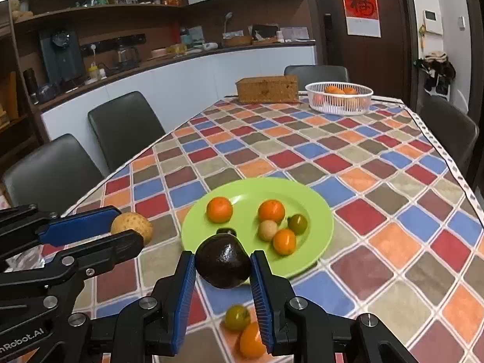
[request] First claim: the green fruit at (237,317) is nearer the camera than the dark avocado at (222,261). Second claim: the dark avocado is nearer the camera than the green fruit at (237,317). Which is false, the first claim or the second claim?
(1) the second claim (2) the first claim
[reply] (2)
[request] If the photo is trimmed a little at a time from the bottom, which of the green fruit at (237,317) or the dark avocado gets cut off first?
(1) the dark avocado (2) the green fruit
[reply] (2)
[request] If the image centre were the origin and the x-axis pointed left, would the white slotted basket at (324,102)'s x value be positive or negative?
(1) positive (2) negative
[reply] (2)
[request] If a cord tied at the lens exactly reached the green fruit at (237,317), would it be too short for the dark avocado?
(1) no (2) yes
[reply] (1)
